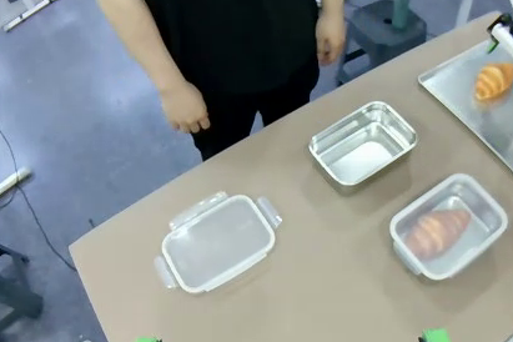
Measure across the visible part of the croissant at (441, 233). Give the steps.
Real span ≈ 7.1 cm
Opposite edges: (424, 216), (452, 244)
Span in pixels = sqrt((452 - 424)^2 + (244 - 216)^2) = 40 px
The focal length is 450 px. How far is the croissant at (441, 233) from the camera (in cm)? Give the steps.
Distance = focal length * real span / span in pixels = 450 * 7.1 / 40 = 79.9 cm
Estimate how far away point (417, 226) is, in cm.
77.7
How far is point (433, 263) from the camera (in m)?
0.754
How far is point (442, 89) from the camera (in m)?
0.925
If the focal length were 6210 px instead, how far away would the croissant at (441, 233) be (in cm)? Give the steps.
Distance = focal length * real span / span in pixels = 6210 * 7.1 / 40 = 1102.3 cm
